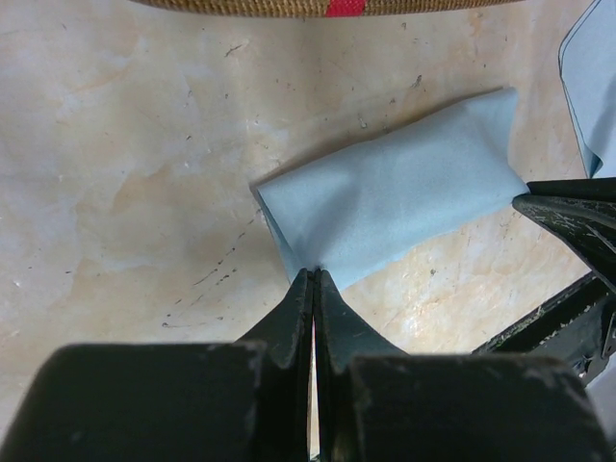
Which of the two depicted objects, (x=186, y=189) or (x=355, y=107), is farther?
(x=355, y=107)

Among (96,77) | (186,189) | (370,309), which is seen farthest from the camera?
(370,309)

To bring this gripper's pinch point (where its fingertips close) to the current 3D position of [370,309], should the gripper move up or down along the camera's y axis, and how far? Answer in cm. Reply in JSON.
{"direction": "down", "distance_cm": 2.1}

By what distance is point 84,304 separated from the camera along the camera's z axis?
0.123 metres

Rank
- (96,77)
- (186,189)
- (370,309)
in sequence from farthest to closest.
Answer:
1. (370,309)
2. (186,189)
3. (96,77)

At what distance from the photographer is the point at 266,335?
0.084 m

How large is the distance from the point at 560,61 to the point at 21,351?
0.272 meters

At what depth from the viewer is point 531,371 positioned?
0.032 meters

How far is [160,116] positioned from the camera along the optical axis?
11.5cm

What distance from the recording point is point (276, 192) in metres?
0.140

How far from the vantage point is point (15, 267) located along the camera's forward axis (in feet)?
0.360

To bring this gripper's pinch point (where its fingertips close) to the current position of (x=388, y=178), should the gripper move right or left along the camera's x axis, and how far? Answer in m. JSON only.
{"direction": "right", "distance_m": 0.029}

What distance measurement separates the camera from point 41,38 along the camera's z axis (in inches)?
3.75

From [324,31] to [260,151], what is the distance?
0.048m

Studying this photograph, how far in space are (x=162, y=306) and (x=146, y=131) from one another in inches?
2.45

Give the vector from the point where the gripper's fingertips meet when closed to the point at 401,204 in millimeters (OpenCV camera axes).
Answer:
(35, -30, 5)

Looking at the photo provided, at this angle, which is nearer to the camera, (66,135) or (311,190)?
(66,135)

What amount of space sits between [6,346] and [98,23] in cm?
10.0

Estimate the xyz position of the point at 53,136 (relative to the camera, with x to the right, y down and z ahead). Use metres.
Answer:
(-0.072, -0.027, 0.103)

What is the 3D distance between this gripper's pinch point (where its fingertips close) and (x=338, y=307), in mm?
47

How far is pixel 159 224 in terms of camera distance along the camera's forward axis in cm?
12.6

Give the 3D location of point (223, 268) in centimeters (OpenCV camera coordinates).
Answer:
(-3.4, 1.4, 14.4)

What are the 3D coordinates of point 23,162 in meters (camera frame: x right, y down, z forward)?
(-0.080, -0.019, 0.102)

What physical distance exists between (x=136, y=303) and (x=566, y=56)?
0.241 m

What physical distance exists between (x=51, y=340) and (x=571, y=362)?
0.412 metres

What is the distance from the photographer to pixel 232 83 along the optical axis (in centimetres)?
12.2
